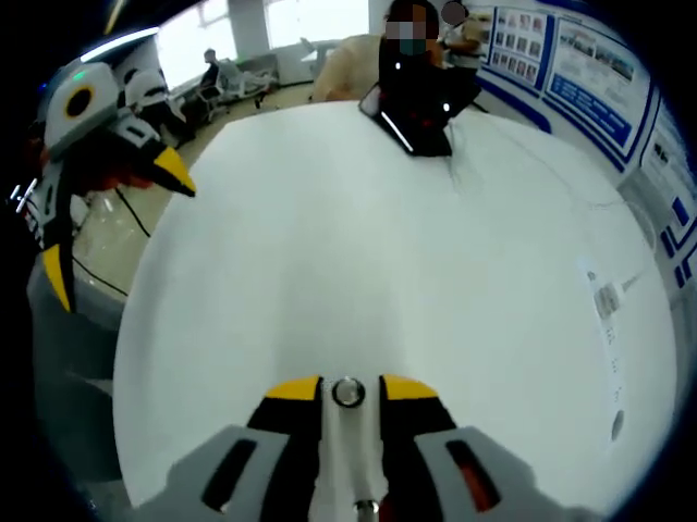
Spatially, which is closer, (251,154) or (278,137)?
(251,154)

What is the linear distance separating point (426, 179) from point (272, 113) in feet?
1.29

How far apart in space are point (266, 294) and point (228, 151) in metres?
0.31

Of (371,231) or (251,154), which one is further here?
(251,154)

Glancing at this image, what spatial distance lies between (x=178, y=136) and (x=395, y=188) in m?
3.61

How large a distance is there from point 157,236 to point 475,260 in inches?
15.16

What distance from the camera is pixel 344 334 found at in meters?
0.16

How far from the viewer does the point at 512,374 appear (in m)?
0.14

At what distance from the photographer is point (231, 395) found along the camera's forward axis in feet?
0.45

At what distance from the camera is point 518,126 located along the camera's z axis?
1.296ft

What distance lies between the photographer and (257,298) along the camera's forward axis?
17.9 centimetres

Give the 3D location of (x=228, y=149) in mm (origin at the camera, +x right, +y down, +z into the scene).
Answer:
(-224, -217, 327)

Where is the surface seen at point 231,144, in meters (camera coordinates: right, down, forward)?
(-0.227, -0.236, 0.338)

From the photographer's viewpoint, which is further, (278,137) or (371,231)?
(278,137)

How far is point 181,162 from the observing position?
0.401 feet

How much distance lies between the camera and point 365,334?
0.16 meters

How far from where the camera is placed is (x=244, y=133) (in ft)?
1.18

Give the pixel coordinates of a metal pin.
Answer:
(346,393)
